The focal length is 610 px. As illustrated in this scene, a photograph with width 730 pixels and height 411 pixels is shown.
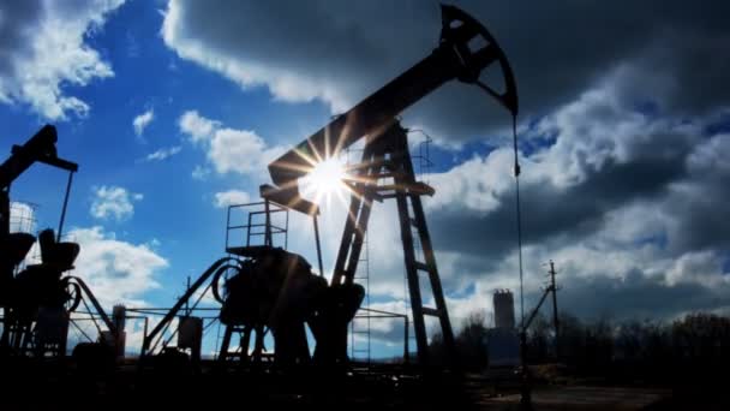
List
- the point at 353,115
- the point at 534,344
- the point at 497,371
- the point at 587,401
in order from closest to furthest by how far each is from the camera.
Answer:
1. the point at 587,401
2. the point at 353,115
3. the point at 497,371
4. the point at 534,344

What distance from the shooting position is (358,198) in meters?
14.4

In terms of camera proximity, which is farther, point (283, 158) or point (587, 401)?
point (283, 158)

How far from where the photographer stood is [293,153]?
1353 centimetres

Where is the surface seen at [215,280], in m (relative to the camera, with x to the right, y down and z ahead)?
(-2.76, 1.38, 11.18)

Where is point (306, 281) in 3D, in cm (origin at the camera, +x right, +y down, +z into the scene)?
(-114, 149, 1182)

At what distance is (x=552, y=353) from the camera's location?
6166 centimetres

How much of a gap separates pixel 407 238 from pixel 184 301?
538 centimetres

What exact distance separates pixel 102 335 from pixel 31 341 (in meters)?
1.80

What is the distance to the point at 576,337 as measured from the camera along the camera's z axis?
63906 mm

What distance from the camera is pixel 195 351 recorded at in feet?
35.2

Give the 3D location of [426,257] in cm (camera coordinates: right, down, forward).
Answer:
(146, 123, 1430)

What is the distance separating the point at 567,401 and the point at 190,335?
6754mm

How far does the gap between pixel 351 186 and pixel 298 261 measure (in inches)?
127

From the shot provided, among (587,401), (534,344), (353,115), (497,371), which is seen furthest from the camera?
(534,344)

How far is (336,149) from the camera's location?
44.2 ft

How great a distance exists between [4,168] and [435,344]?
51932 mm

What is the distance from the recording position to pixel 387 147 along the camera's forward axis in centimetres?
1434

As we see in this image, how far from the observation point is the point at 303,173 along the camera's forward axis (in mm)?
13508

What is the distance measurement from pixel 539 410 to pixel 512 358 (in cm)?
4925

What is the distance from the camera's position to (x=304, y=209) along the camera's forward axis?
13344mm

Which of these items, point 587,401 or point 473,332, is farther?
point 473,332

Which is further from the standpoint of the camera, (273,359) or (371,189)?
(371,189)
